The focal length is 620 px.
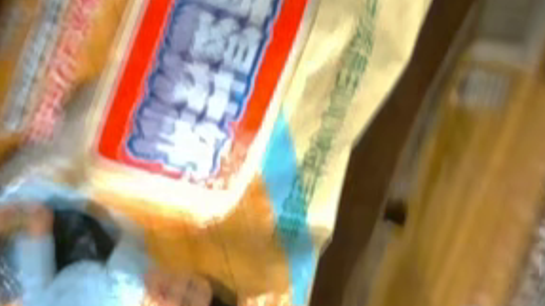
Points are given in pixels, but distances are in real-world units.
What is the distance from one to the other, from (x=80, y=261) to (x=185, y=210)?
3.1 centimetres

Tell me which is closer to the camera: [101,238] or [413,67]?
[101,238]

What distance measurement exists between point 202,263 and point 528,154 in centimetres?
10.3

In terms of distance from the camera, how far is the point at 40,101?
154 mm

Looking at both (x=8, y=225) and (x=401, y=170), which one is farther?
(x=401, y=170)

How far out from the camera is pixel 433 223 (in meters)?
0.196

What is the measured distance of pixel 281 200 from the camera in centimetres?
18.3

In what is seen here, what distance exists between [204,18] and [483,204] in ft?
0.330

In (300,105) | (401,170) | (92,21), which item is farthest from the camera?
(401,170)

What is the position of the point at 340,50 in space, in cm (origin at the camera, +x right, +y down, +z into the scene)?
(2.0, -3.0, 18.2)

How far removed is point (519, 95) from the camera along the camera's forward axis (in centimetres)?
19.4

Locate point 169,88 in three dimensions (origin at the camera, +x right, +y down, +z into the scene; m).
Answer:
(-0.027, -0.017, 0.163)

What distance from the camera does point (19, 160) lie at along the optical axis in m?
0.154

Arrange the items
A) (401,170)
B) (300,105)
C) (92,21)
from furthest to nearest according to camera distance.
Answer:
(401,170) > (300,105) > (92,21)

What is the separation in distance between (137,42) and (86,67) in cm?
1.5

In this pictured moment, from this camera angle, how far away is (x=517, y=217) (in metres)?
0.187

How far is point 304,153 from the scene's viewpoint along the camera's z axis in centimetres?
18.4

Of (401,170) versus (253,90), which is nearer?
(253,90)

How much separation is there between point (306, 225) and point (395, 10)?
0.229 ft

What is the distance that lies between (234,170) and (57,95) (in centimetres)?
5.2

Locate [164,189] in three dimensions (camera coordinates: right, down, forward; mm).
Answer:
(-30, 10, 167)

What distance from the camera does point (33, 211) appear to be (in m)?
0.157

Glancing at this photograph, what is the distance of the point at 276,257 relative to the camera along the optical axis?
18.6 cm
